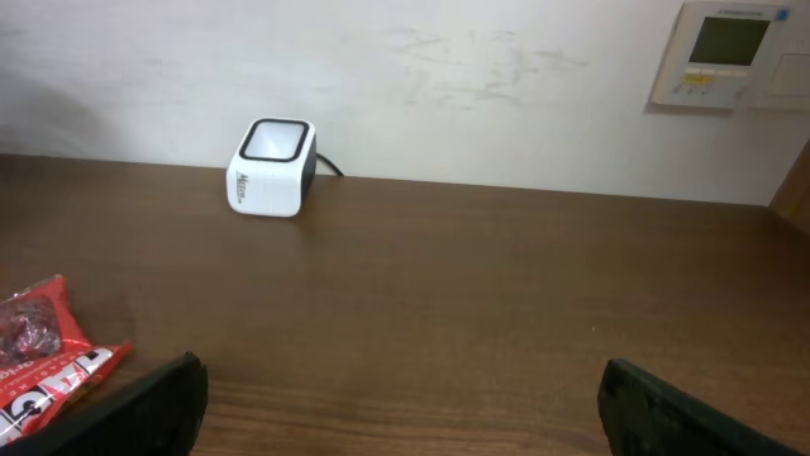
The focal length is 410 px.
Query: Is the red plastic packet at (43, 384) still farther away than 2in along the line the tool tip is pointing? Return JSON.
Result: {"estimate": true}
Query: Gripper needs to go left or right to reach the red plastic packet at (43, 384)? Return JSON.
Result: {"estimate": "left"}
